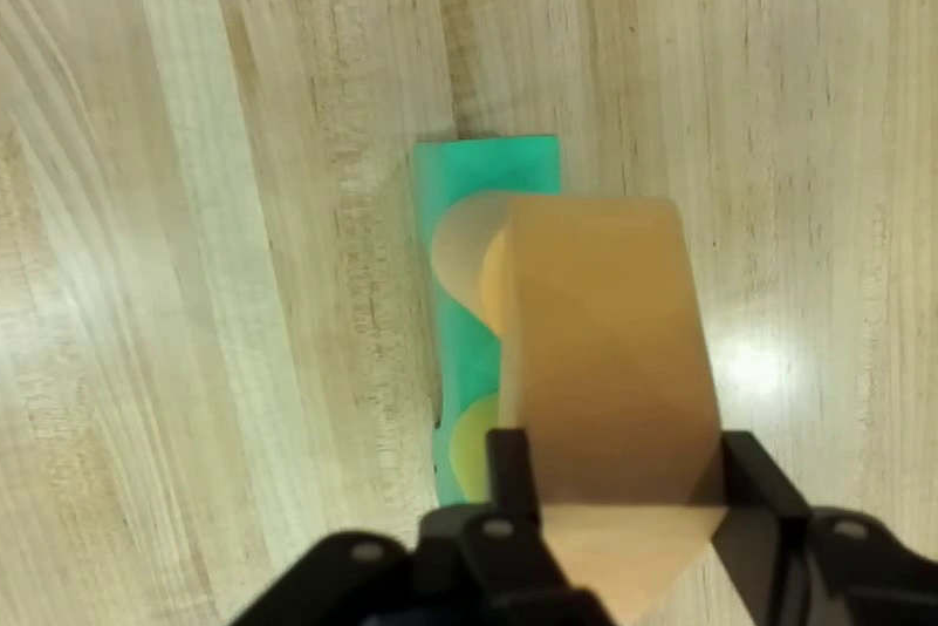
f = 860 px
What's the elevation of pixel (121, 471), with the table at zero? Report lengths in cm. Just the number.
0.0
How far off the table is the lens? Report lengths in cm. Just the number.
34.7
